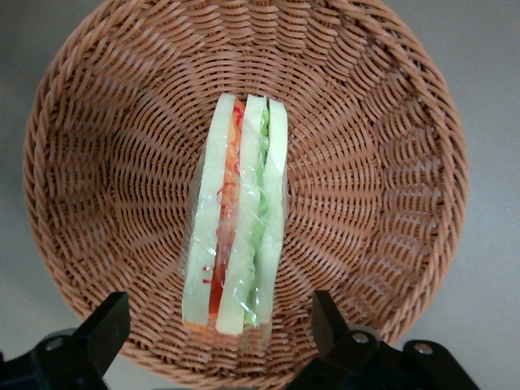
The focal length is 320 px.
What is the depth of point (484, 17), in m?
0.226
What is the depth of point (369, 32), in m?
0.184
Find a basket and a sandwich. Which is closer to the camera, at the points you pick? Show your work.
Basket: pixel (391, 162), depth ≈ 23.1 cm
Sandwich: pixel (236, 219), depth ≈ 16.8 cm
Comparison: 16.8 < 23.1
Closer: sandwich
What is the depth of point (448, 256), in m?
0.203
